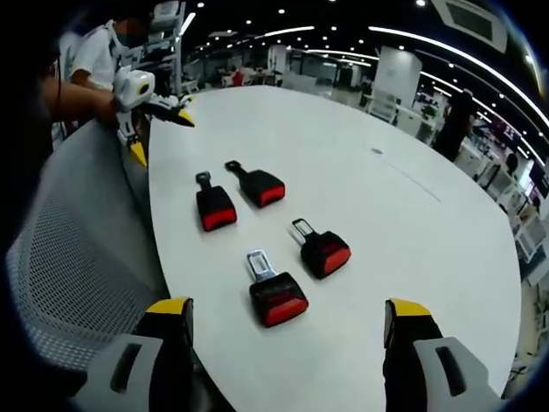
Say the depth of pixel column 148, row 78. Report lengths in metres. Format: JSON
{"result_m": 0.247}
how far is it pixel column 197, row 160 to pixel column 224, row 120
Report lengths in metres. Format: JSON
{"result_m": 0.327}
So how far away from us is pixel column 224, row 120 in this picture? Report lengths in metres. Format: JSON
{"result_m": 0.646}
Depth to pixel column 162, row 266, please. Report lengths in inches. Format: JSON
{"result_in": 8.2}
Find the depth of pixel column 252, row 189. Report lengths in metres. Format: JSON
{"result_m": 0.291}
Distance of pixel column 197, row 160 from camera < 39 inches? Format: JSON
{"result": true}
